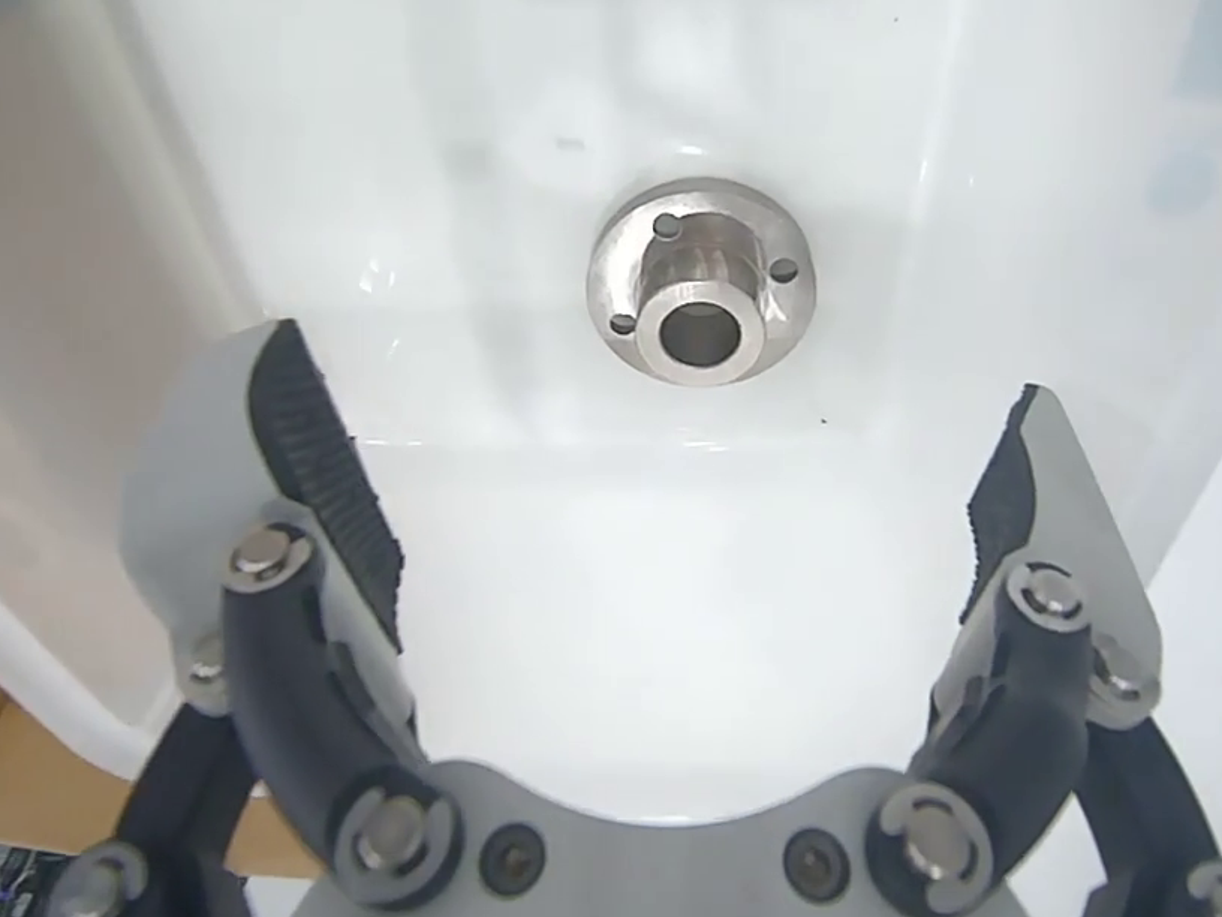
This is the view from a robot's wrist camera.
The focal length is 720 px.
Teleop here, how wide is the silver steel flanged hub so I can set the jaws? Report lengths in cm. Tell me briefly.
5.5 cm or so.
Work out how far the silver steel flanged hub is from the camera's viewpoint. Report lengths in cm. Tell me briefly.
15.8 cm from the camera.
